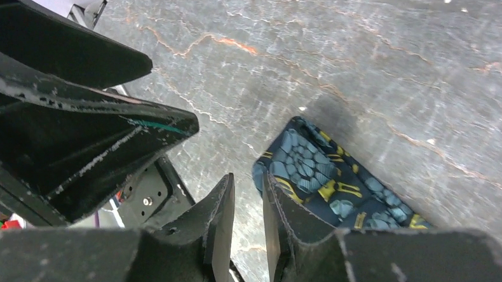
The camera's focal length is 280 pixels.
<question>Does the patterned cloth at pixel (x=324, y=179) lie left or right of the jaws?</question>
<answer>right</answer>
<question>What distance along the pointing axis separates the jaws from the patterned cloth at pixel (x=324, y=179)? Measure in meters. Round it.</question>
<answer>0.02 meters</answer>
